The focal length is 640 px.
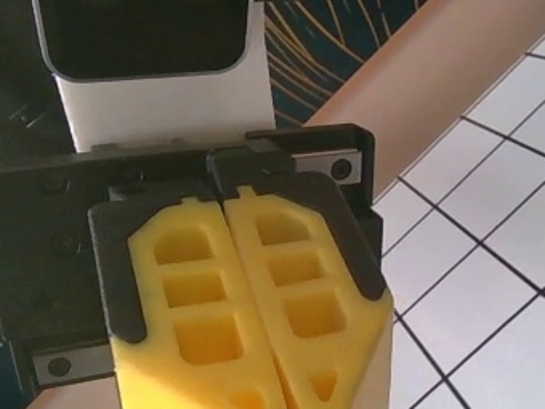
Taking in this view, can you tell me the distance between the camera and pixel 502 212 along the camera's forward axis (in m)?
0.573

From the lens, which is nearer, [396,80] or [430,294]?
[430,294]

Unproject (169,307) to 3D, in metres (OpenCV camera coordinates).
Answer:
(-0.018, 0.018, 0.109)

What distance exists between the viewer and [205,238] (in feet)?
0.412

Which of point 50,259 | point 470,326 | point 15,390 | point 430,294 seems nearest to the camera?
point 50,259

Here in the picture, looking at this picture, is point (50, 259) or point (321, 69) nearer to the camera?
point (50, 259)

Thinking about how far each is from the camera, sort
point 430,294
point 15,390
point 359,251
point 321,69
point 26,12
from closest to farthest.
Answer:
point 359,251
point 26,12
point 430,294
point 321,69
point 15,390

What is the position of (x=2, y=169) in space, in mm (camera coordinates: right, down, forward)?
(-57, -7, 138)

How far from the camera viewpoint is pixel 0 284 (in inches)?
5.78

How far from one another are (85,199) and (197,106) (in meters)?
0.033

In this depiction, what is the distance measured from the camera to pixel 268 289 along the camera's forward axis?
0.114 m

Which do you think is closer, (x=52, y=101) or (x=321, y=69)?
(x=52, y=101)

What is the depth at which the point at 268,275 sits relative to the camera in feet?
0.385

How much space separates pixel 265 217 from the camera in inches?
5.14

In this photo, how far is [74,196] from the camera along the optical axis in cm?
14.4

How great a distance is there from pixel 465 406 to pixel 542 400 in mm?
61

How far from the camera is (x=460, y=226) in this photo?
0.605 m

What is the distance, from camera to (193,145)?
0.152m

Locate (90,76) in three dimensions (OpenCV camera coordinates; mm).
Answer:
(-37, -26, 136)

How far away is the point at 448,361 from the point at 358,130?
372 mm

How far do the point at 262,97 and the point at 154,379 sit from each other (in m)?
0.077

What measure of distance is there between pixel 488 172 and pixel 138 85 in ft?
1.802

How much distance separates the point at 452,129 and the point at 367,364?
2.212ft
